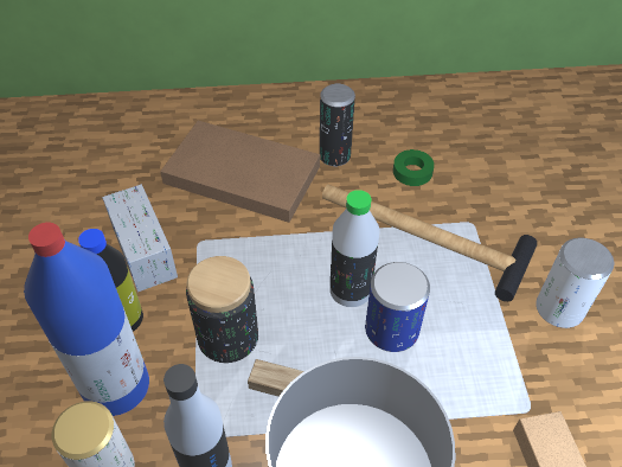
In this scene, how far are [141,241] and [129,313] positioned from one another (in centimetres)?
10.5

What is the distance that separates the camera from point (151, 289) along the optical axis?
0.985 meters

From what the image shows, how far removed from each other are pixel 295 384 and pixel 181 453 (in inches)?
5.72

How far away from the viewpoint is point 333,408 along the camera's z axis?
86.6 cm

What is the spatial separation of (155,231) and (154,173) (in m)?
0.199

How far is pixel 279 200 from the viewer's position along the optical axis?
105.5 centimetres

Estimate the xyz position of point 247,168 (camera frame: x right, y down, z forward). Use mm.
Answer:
(-102, -103, 1098)

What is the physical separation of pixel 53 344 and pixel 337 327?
1.241 feet

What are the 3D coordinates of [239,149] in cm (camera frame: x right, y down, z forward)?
(-11.6, -13.6, 112.5)

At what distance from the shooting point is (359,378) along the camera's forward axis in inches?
32.28

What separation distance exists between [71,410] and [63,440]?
3.4 cm

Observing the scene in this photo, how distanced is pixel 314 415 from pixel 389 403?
0.312ft

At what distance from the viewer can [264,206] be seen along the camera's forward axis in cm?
105.9

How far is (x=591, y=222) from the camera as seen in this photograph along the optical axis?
107.1 cm

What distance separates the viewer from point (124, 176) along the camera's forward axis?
1128mm

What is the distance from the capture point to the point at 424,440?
0.824 meters

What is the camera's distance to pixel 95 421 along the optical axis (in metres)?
0.728

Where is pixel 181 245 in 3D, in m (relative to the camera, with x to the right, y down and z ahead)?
(-0.196, 0.019, 1.036)
